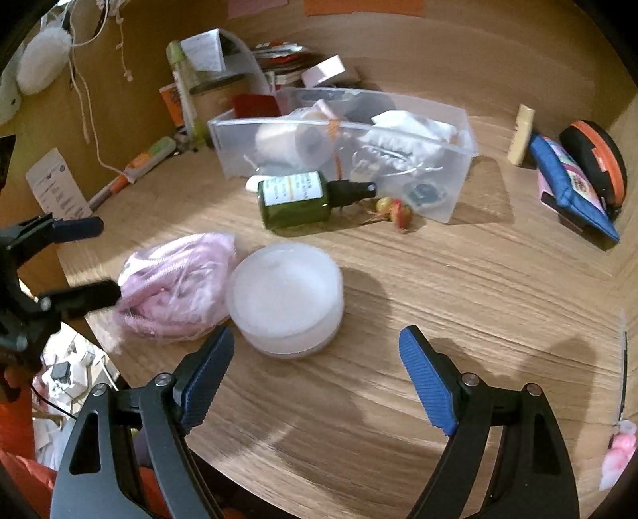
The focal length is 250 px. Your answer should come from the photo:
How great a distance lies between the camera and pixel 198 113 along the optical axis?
11.66 inches

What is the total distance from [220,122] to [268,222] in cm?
13.3

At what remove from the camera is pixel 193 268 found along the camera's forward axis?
144 mm

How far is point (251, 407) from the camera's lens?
114 millimetres

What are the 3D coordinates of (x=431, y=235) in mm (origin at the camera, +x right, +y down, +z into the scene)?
(95, -25, 184)

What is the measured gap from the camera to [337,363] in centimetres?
12.8

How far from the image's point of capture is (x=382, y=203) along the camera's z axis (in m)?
0.193

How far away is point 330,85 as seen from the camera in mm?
305

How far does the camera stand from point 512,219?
19.0cm

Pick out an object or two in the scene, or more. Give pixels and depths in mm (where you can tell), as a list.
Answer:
- green spray bottle (297, 197): 173 mm
- orange-rimmed black case (598, 159)
- bag (177, 287): 141 mm
- blue pouch (574, 187)
- jar (285, 297): 123 mm
- clear plastic bin (458, 187)

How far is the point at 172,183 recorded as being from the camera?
29.2cm

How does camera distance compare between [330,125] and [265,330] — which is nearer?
[265,330]

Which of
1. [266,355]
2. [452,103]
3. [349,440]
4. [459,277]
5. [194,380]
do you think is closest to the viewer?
[194,380]

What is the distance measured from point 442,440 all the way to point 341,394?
0.204ft

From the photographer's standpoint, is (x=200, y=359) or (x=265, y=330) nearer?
(x=200, y=359)

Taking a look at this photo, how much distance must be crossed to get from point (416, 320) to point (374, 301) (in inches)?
1.14

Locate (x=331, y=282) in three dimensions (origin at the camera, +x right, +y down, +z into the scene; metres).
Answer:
(0.008, 0.008, 0.126)

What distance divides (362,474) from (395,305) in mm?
102
